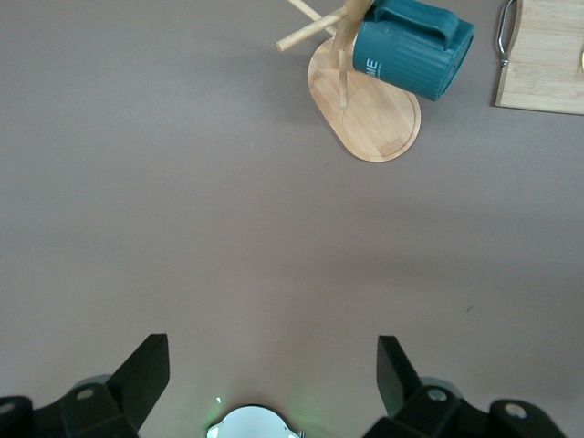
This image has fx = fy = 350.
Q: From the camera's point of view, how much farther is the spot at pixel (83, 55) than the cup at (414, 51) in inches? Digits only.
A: 9.7
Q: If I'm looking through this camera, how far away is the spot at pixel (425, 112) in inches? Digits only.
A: 23.1
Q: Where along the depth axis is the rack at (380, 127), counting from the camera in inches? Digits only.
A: 23.0
